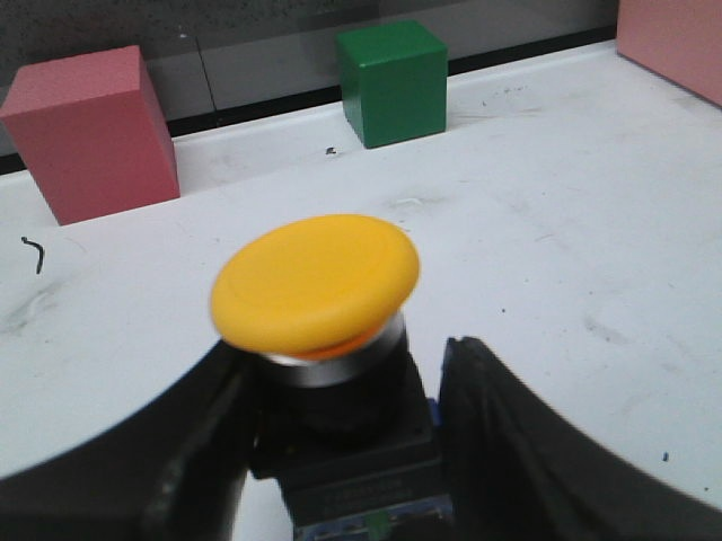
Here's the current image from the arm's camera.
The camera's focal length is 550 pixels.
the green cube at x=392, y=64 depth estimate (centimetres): 28.0
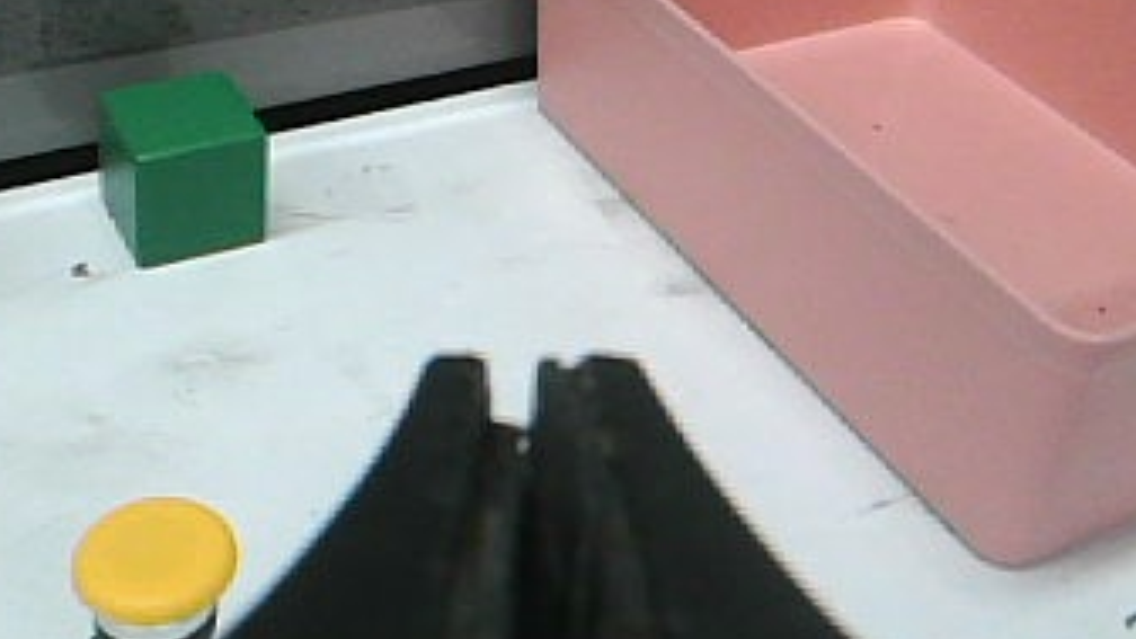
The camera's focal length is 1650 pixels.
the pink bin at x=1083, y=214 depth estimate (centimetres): 68.3
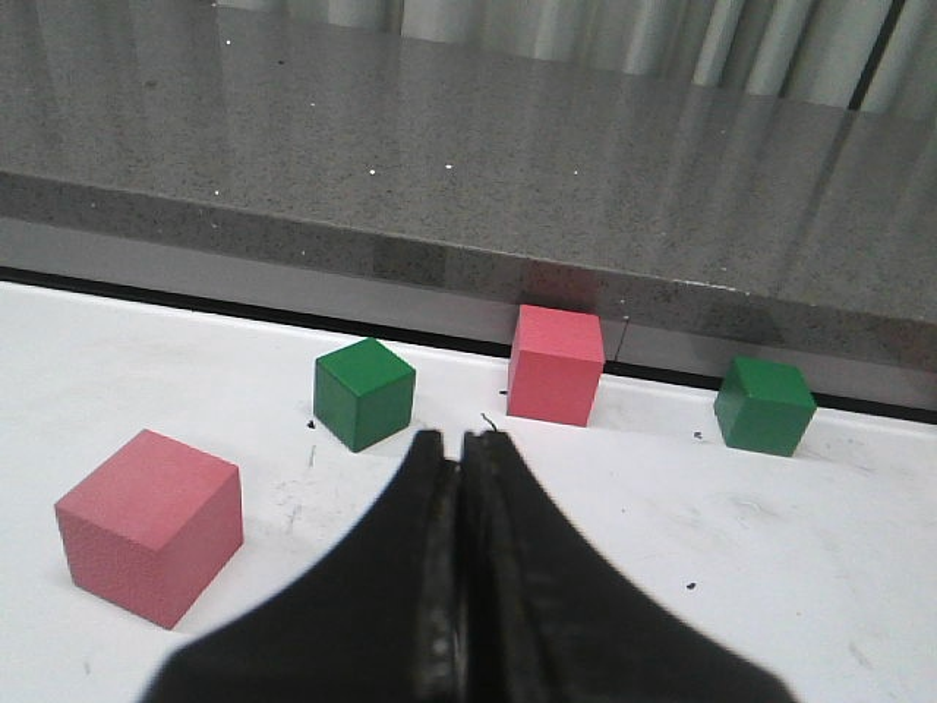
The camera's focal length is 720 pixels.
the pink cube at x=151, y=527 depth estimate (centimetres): 33.0
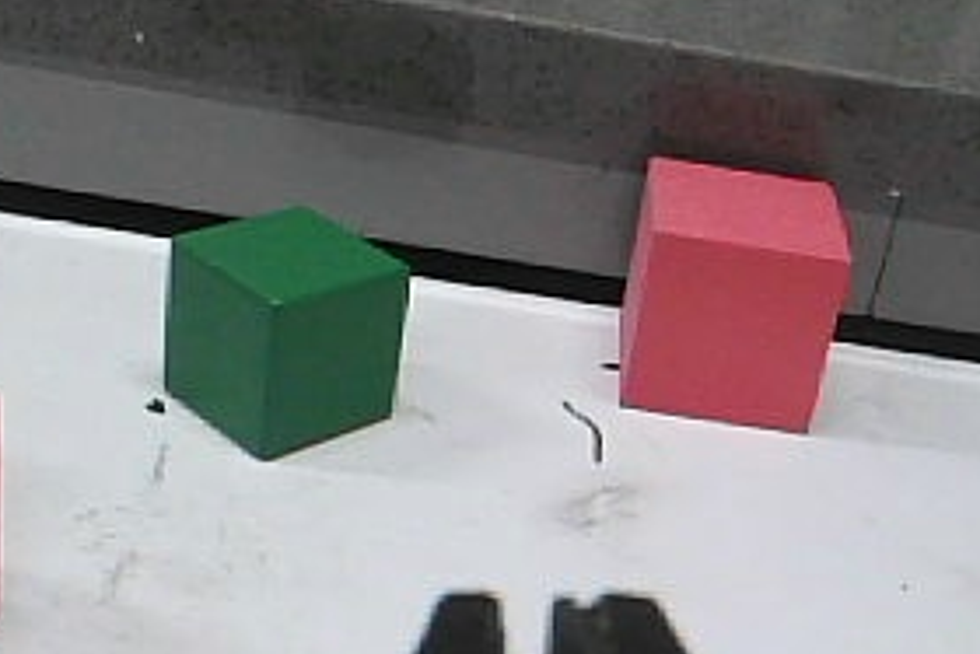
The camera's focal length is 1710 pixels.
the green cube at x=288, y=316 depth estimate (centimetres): 44.8
